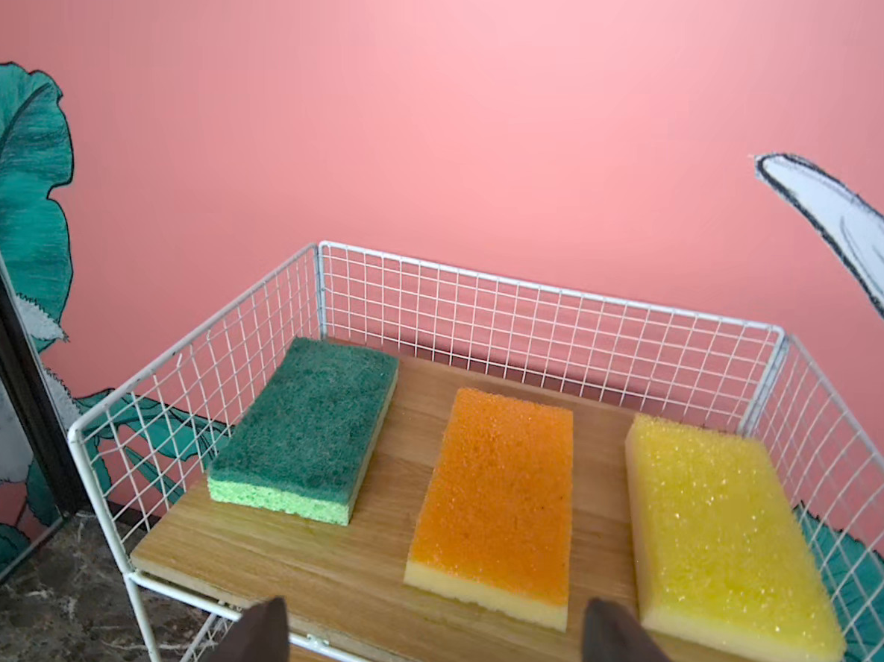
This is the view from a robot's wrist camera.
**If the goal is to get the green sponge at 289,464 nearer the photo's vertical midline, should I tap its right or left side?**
left

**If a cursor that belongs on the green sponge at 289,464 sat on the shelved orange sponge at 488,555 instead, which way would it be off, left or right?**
right

